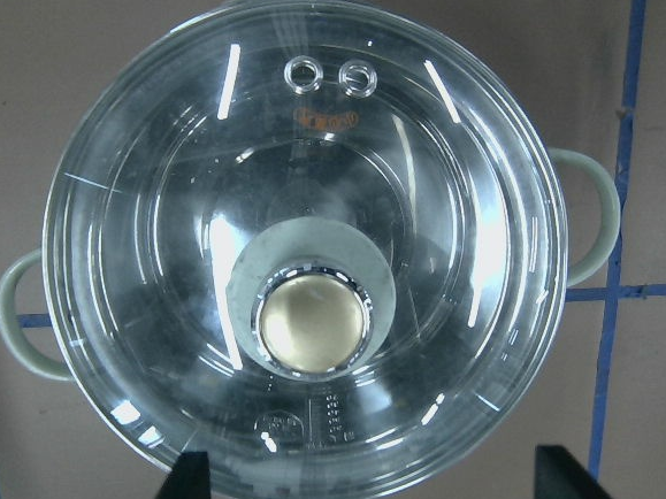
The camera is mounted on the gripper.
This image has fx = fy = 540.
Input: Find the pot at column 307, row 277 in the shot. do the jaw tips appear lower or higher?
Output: Lower
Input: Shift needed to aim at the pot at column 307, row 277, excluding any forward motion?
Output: Left 20 mm, up 50 mm
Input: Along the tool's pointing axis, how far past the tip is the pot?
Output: Approximately 37 mm
